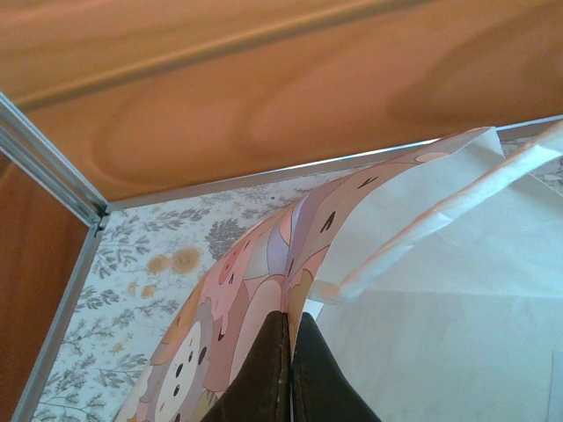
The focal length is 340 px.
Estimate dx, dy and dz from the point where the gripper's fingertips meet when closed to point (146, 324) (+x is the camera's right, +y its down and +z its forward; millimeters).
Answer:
(-159, 101, 302)

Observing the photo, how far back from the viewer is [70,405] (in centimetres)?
35.9

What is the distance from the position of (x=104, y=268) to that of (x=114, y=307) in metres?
0.070

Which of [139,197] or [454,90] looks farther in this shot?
[139,197]

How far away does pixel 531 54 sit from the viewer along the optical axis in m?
0.404

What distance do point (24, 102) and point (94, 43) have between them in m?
0.141

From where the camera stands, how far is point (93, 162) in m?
0.520

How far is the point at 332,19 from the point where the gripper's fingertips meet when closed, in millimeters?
372

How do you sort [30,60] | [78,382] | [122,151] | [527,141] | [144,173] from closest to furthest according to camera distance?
[78,382], [30,60], [527,141], [122,151], [144,173]

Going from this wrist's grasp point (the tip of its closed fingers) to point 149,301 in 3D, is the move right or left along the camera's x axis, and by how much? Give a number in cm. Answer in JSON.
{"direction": "left", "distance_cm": 16.4}

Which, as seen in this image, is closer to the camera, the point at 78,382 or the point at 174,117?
the point at 78,382

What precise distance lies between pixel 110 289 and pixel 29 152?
22.7 cm

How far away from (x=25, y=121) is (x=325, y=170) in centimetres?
41.2

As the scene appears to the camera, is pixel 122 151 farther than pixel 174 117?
Yes

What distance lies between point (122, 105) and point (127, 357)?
0.310m

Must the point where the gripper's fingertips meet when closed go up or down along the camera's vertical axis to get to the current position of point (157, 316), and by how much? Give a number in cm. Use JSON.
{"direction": "down", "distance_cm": 9.2}

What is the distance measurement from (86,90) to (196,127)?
141 mm

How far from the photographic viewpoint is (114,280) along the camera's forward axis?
1.474ft

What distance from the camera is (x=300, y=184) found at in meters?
0.477

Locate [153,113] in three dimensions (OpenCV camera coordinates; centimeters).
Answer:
(-17.3, -12.9, 45.9)

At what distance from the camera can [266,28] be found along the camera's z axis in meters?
0.379

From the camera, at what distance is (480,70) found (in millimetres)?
418

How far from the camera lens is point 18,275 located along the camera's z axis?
1.465ft

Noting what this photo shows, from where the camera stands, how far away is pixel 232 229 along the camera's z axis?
17.97 inches

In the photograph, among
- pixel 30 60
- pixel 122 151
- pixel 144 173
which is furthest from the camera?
pixel 144 173

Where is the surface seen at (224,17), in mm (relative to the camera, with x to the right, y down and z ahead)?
(-62, -209, 368)

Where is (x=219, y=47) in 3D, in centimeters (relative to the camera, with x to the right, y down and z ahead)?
(-7.2, -18.8, 39.3)
